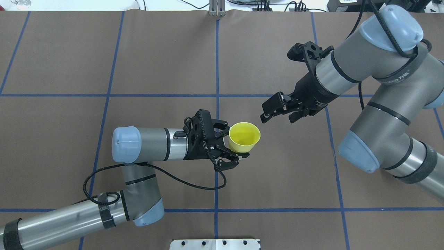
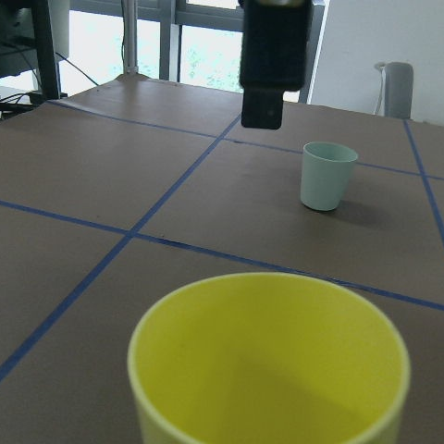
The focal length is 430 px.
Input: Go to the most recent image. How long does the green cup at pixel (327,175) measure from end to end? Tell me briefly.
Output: I'd guess 10.6 cm.
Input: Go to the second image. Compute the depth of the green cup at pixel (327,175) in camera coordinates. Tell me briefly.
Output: Estimated at 60.6 cm.
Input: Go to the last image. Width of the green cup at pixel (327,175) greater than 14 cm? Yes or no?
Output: no
